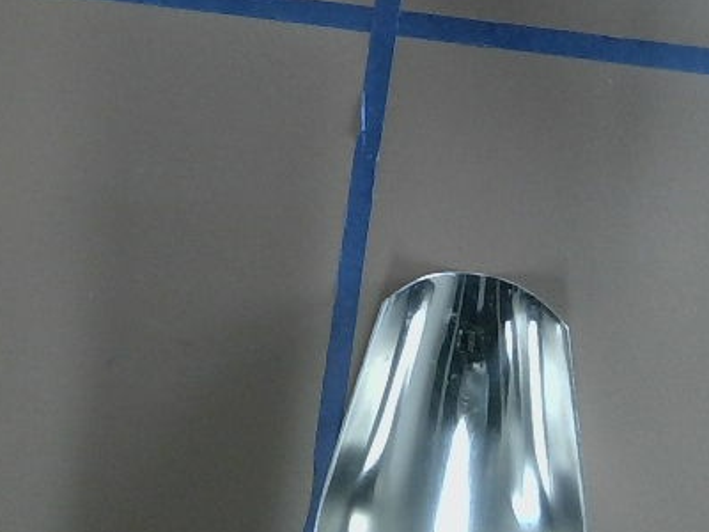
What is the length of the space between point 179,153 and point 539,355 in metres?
0.163

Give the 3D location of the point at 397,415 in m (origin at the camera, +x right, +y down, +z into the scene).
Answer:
(0.017, 0.057, 0.312)

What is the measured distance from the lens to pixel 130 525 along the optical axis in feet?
1.135

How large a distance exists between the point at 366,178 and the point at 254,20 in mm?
77

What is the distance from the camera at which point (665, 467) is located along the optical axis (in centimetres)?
32.4

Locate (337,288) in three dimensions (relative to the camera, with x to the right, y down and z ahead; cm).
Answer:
(-0.7, 0.9, 33.1)

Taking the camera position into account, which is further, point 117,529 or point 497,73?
point 117,529

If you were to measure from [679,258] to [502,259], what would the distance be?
69 millimetres

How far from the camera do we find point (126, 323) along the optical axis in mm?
340

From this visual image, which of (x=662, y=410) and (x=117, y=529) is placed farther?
(x=117, y=529)

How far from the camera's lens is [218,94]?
329 mm

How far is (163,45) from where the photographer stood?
0.330 m

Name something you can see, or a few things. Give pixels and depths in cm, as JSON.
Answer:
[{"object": "metal scoop", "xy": [451, 476], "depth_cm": 30.8}]

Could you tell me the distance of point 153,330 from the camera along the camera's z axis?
33.9 cm

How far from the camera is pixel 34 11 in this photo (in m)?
0.333

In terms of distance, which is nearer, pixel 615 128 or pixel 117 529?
pixel 615 128

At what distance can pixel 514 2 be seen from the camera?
316 mm

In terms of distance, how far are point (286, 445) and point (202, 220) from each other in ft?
0.320
